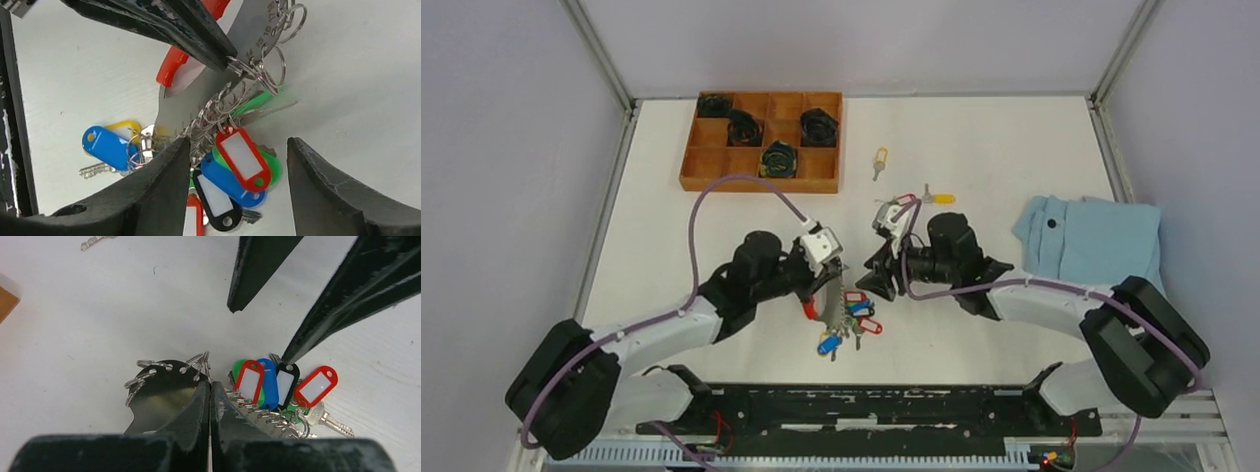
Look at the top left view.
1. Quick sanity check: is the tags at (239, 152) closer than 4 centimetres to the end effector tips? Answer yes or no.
no
